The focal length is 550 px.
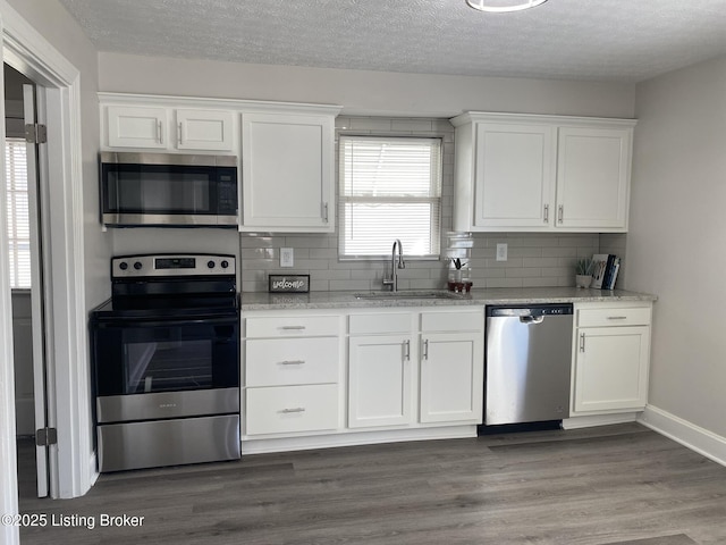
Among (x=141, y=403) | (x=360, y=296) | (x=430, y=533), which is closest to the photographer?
(x=430, y=533)

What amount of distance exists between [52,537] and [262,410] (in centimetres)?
116

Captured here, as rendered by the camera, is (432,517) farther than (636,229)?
No

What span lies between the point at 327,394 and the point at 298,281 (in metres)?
0.80

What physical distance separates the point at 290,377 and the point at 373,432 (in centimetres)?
64

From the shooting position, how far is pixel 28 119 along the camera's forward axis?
2496 mm

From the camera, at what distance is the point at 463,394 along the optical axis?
342 centimetres

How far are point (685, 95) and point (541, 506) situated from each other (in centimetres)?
259

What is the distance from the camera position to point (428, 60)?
130 inches

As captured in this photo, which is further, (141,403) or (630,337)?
(630,337)

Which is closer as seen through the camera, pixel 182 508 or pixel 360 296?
pixel 182 508

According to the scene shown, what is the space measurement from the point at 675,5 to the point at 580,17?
15.5 inches

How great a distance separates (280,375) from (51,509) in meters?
1.26

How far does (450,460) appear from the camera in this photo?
3.16 meters

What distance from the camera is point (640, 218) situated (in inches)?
148

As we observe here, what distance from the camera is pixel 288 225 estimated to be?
338 centimetres

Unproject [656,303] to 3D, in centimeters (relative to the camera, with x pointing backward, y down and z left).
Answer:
(-365, 21, -194)

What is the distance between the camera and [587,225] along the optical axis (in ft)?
12.4

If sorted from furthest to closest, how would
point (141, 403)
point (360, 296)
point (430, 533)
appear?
1. point (360, 296)
2. point (141, 403)
3. point (430, 533)

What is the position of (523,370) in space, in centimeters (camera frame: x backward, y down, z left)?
(-347, 62, -101)

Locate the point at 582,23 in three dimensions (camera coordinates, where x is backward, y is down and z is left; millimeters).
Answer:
(-2674, -1209, -1065)

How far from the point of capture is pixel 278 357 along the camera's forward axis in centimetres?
316

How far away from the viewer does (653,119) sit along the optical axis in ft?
12.0
